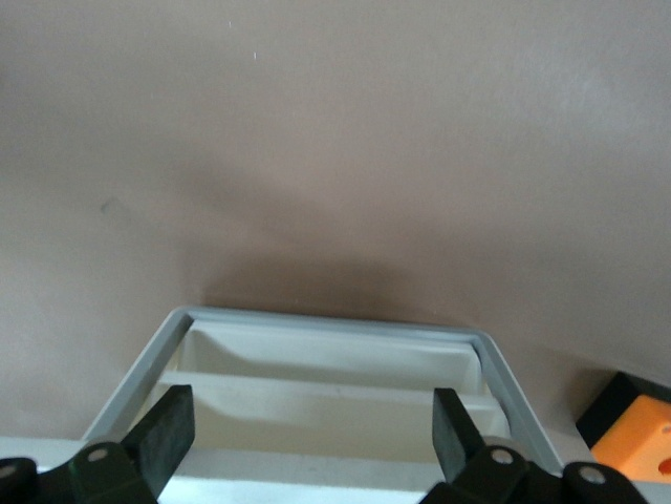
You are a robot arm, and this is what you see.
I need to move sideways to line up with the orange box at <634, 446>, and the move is 27 centimetres right.
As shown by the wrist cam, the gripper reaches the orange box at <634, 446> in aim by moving down.
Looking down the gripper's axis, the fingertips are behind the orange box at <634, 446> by 17 centimetres.
